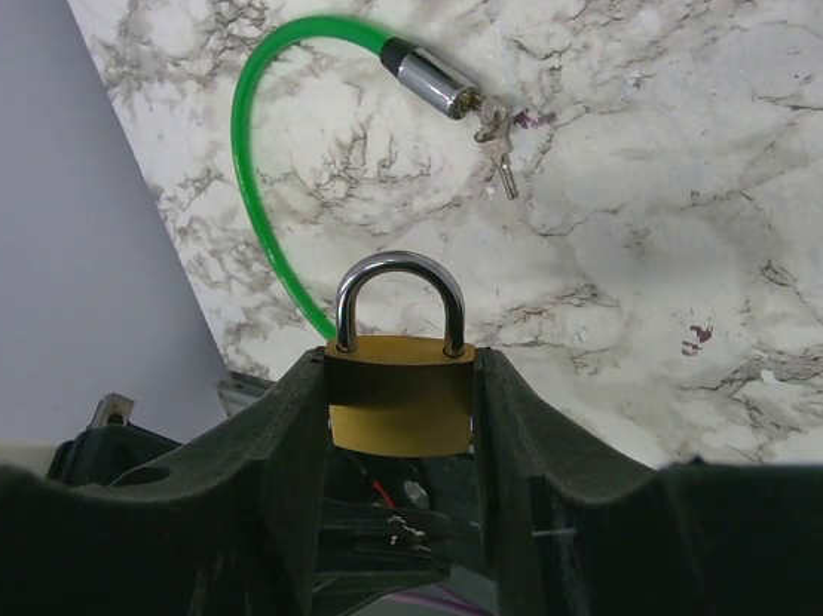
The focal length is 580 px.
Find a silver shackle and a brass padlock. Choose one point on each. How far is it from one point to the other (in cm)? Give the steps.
Silver shackle: at (406, 261), depth ≈ 12.8 cm
Brass padlock: at (398, 388), depth ≈ 14.1 cm
Offset in the image plane ≈ 3.0 cm
Depth offset = 14.1 - 12.8 = 1.3 cm
Distance = √(offset in the image plane² + depth offset²) = √(3.0² + 1.3²) = 3.3 cm
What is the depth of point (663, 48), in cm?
23.4
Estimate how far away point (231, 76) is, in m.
0.450
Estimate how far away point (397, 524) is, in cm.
20.0
